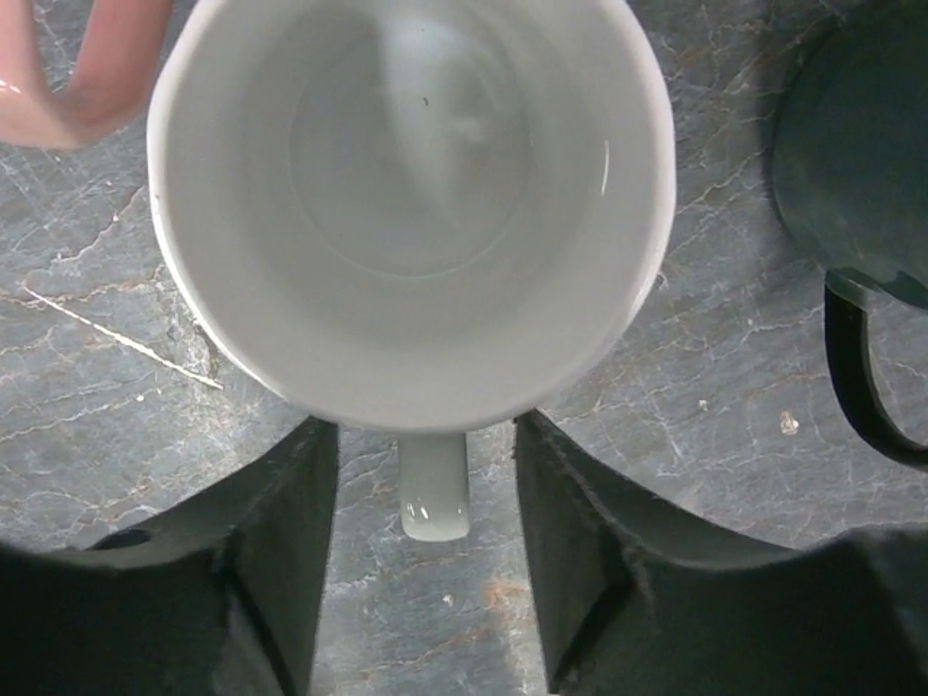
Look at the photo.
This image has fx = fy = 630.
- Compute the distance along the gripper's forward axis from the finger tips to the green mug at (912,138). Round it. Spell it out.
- four centimetres
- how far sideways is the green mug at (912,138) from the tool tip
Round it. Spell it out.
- right ten centimetres
